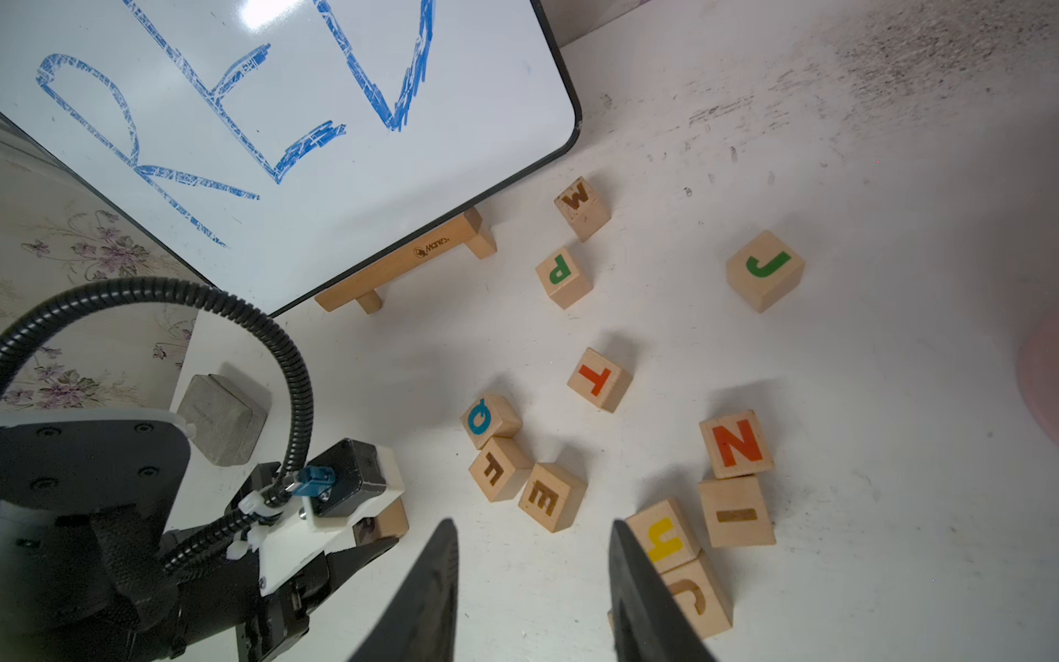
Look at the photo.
The true width of the light-wood letter block seen at x=737, y=447 is 2.9 centimeters.
The true width of the wooden block seen at x=733, y=500 is 3.0 centimeters.
The wooden block seen at x=733, y=500 is at a depth of 19.2 centimeters.
From the lens, the white board is about 28.8 centimeters away.
